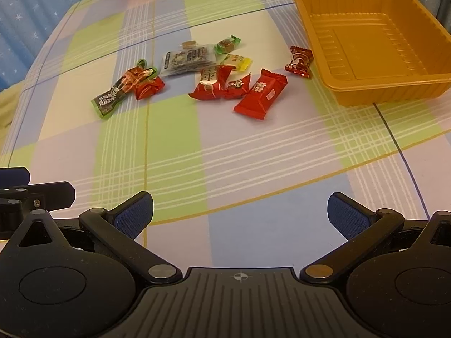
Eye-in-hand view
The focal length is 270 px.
[request] Suppose someone rolled the dark green-ended stick packet located at 118,92 directly at the large red packet located at 261,94. Would it head toward the left or right of the photo?
A) left
B) right
[reply] B
[request] To nest the dark green-ended stick packet located at 118,92 onto the large red packet located at 261,94, which horizontal direction must the dark green-ended stick packet located at 118,92 move as the camera sees it: left or right?
A) right
B) left
[reply] A
